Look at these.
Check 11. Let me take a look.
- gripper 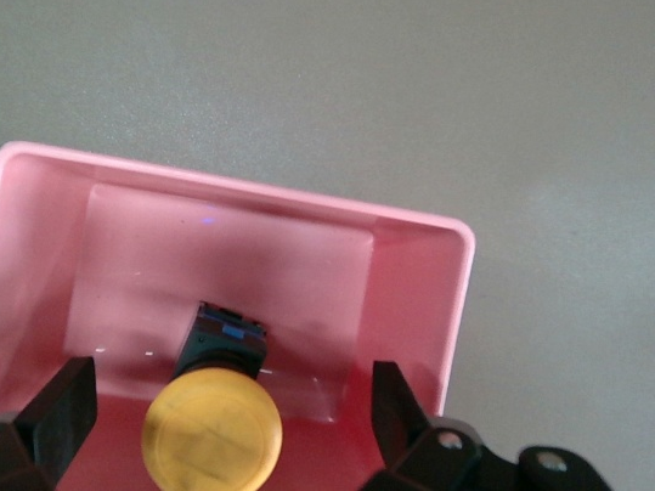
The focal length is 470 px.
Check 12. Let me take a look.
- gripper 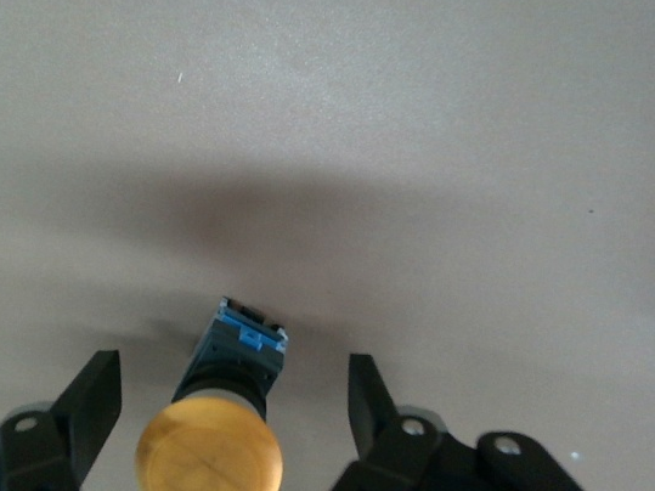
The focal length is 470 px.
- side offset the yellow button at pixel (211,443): left: 0.4 cm
